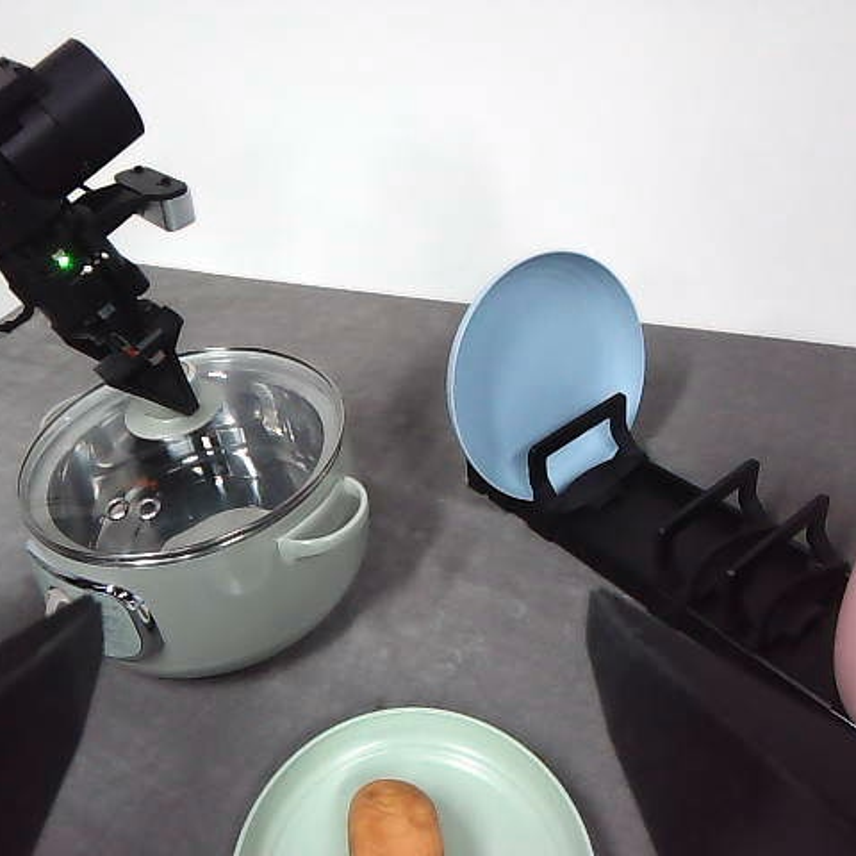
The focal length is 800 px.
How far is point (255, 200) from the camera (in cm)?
103.0
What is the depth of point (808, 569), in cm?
56.0
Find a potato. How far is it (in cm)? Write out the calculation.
Position in the image: (395, 824)
Endpoints: (348, 817), (437, 817)
Size in the image = 437 - 348 = 89 px
Physical size ≈ 4.9 cm
Distance = focal length · physical size / size in the image = 800 · 4.9 / 89 = 44.0 cm
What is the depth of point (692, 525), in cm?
61.8
